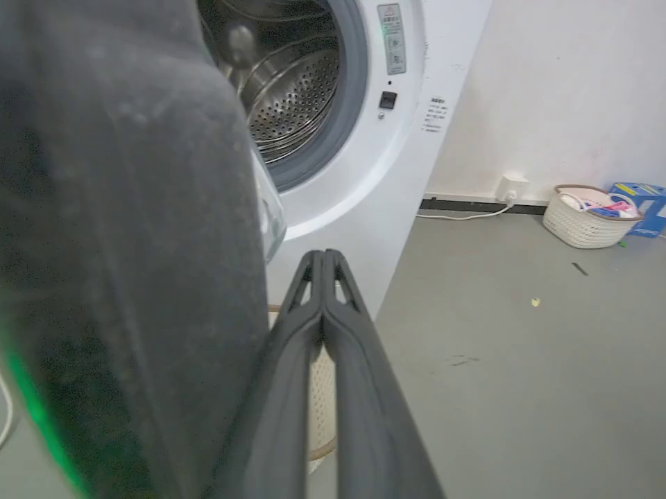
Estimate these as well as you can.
[request] What's the range from the camera to the point at (x=528, y=147)? Use m. No need to be exact.
[reply] 1.17m
[request] Roughly how far is the point at (x=406, y=45) from the point at (x=528, y=147) in the actual scene? Use m. No need to be exact.
[reply] 0.95m
[request] What depth would a depth sensor at the camera report for the point at (x=652, y=268)? Use m. No need to be exact.
[reply] 1.14m
[request] Compare the point at (x=465, y=199) with the point at (x=252, y=93): which one is closer to the camera?
[reply] the point at (x=252, y=93)
[request] Less than 0.2m between the lens and the point at (x=406, y=45)? Return a boolean.
[reply] false
[request] Please tell me the depth of the point at (x=613, y=437) as seen from the camera. Use m. No need to be exact.
[reply] 0.63m
[request] Between the point at (x=465, y=199) and the point at (x=613, y=437), what's the distance? Use m. No need to be exact.
[reply] 0.82m
